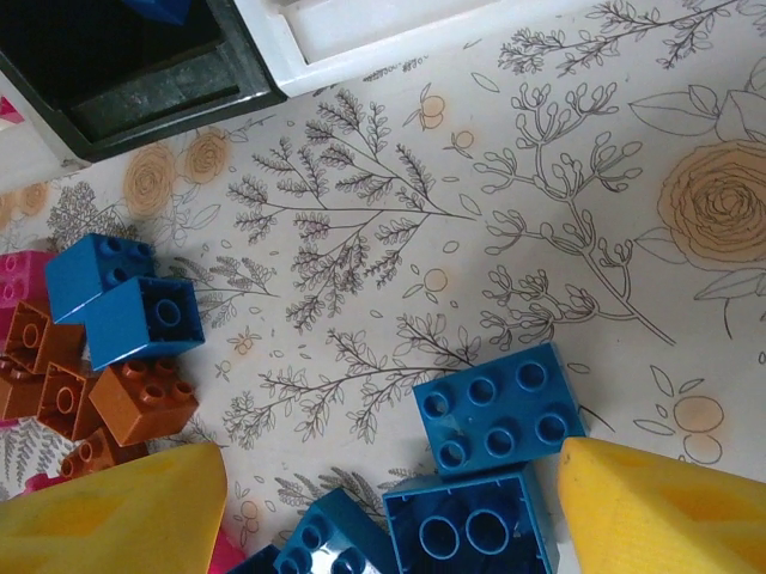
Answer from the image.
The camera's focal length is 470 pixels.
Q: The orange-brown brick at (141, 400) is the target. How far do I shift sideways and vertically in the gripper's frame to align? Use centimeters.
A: It's 10.6 centimeters to the left and 5.7 centimeters down in the gripper's frame.
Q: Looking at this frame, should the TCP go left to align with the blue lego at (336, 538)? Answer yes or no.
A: yes
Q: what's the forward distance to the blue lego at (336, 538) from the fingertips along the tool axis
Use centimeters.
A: Something like 4.2 centimeters.
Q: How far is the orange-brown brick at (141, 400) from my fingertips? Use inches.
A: Something like 5.9 inches.
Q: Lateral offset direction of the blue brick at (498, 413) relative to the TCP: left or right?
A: Right, I think.
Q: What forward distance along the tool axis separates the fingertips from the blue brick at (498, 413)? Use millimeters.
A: 44 millimeters in the pointing direction.
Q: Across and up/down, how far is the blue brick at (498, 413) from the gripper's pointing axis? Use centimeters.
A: The alignment correction needed for the blue brick at (498, 413) in the tool frame is 3.4 centimeters to the right and 2.5 centimeters down.
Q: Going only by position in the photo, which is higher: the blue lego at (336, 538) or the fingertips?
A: The fingertips are higher in the photo.
